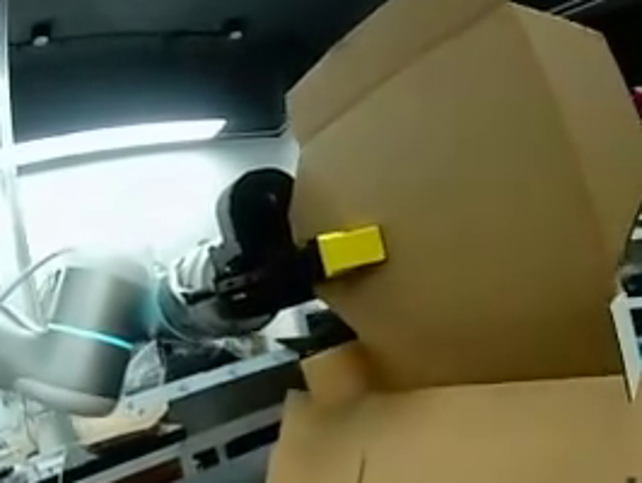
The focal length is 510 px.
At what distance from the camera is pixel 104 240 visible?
10.790 feet

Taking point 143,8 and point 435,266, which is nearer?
point 435,266

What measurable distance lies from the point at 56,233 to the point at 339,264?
10.814 feet

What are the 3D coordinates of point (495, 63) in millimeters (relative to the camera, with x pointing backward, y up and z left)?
(-221, 88, -78)

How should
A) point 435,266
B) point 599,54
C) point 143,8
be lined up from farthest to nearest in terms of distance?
point 143,8, point 435,266, point 599,54

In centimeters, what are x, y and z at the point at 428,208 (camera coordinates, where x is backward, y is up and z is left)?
(-27.3, 1.9, -5.7)

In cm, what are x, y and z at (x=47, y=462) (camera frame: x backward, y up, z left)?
(-129.2, -61.2, 86.0)

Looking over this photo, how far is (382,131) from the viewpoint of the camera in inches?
11.51

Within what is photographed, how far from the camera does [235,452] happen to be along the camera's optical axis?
218.0 cm

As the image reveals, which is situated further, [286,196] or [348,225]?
[286,196]

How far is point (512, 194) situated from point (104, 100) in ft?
12.072

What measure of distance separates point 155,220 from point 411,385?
3.472 meters

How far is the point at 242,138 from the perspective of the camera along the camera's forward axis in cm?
416.3

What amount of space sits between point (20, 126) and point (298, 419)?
3.411m

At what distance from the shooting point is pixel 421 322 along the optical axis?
11.65 inches

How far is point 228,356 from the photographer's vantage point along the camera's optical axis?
325.2 centimetres

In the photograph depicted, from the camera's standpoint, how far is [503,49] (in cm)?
21.6

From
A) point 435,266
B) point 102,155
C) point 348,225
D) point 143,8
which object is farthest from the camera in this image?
point 102,155

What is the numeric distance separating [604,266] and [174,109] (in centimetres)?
382.9

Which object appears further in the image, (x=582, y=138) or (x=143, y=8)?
(x=143, y=8)

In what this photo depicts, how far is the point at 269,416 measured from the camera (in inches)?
88.89

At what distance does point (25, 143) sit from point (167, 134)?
1.006 meters

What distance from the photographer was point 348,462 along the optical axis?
320 mm
